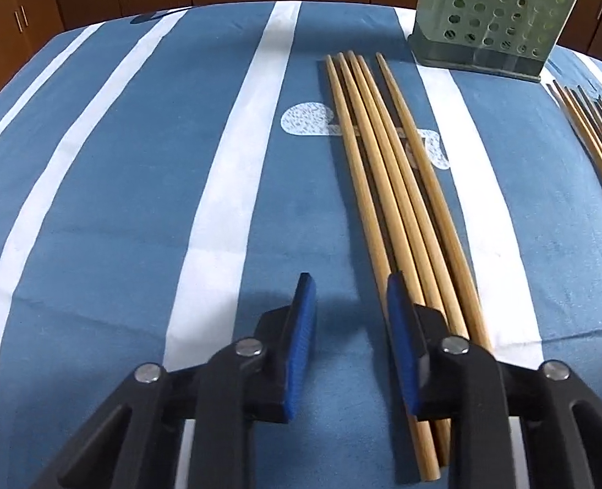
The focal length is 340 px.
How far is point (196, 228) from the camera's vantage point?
0.159 meters

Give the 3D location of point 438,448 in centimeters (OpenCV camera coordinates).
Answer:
(4.7, 7.9, 10.2)

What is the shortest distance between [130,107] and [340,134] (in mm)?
157

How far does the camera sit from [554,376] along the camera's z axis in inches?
2.27

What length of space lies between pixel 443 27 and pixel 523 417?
263 millimetres

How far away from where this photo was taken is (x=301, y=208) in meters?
0.164

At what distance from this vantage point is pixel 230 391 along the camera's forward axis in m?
0.067

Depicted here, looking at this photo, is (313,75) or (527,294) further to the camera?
(313,75)

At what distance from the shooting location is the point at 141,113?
209 millimetres

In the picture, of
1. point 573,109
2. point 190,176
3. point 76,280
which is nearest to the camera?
point 76,280

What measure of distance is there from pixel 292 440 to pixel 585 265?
172mm

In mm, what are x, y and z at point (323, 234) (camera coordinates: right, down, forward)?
(10, -5, 156)

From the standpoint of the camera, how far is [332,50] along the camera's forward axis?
0.247m

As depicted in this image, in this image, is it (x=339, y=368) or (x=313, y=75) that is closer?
(x=339, y=368)

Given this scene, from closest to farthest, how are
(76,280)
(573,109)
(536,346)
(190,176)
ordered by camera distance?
(536,346), (76,280), (190,176), (573,109)

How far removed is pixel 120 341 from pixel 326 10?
13.70 inches

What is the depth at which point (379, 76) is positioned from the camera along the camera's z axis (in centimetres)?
22.5

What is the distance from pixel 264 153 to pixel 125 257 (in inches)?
3.71

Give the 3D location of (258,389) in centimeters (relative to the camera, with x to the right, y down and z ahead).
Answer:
(-1.1, 3.3, 7.2)

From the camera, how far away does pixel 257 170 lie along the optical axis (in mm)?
177

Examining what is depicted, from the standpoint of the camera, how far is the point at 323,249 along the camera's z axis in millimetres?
152

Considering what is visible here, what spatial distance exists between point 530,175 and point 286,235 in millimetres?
154

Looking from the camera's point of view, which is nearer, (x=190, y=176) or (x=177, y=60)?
(x=190, y=176)
